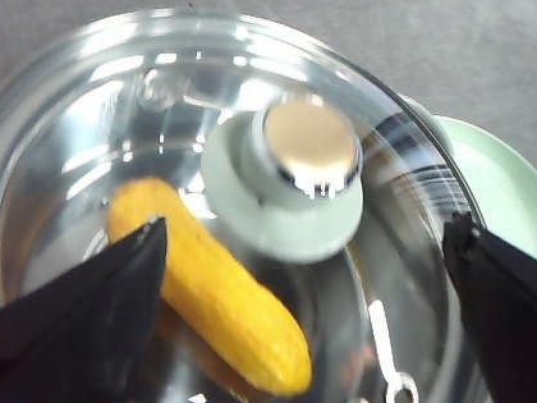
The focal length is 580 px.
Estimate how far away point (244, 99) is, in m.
0.330
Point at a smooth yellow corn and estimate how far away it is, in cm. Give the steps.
Pixel: (211, 289)
Opposite edges: (118, 189), (306, 388)
Size in pixels = √((306 - 118)² + (388 - 189)²) = 274 px
Actual size ≈ 13.6 cm
Distance from the camera = focal length × actual size / size in pixels = 580 × 13.6 / 274 = 28.8 cm
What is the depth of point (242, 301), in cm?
27.8
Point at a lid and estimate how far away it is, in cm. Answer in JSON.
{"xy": [347, 211], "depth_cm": 22.9}
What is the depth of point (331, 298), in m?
0.334
